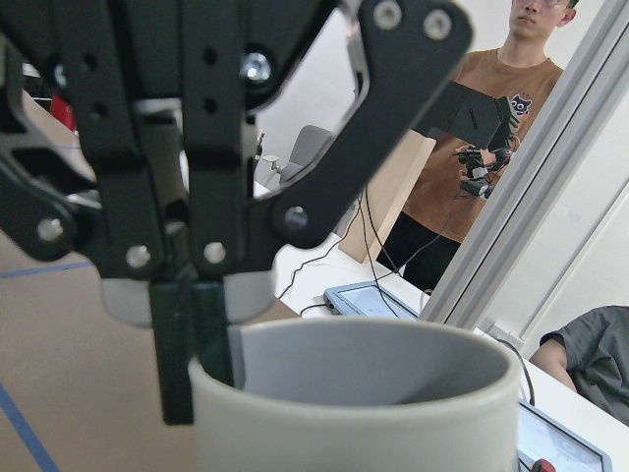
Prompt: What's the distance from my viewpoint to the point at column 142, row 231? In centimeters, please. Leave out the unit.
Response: 11.0

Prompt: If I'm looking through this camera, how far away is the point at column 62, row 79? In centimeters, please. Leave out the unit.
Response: 10.2

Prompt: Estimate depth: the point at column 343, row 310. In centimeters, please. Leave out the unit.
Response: 93.9

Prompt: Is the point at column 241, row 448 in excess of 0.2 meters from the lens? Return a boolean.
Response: false

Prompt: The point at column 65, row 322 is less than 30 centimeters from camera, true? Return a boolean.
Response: false

